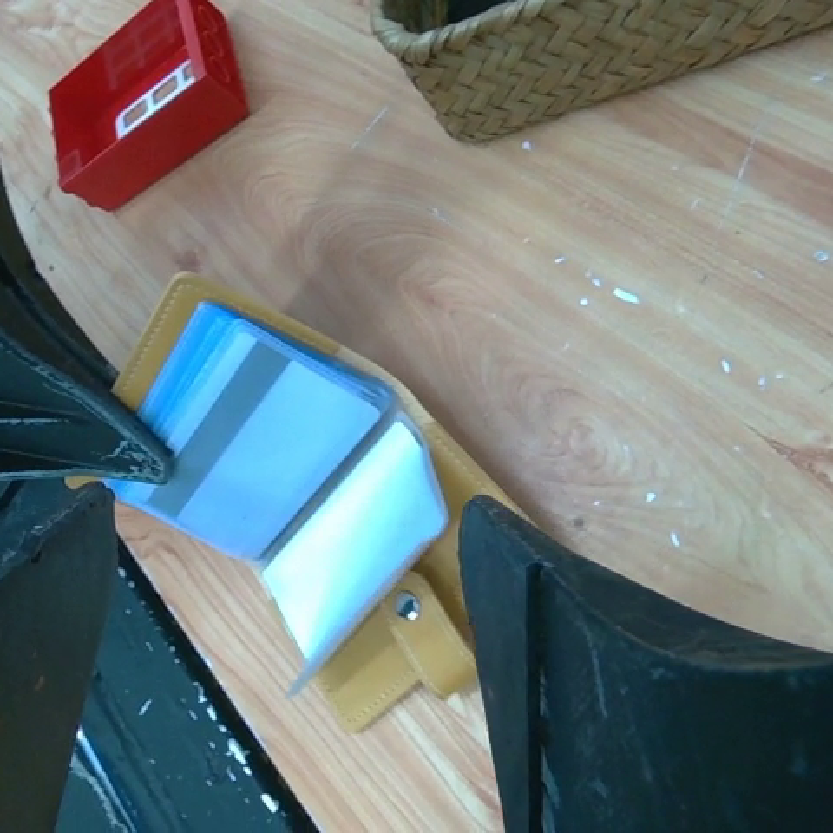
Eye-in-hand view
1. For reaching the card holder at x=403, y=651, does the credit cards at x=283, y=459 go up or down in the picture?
down
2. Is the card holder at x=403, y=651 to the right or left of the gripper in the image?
right
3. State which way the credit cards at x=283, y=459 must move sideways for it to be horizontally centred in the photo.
right
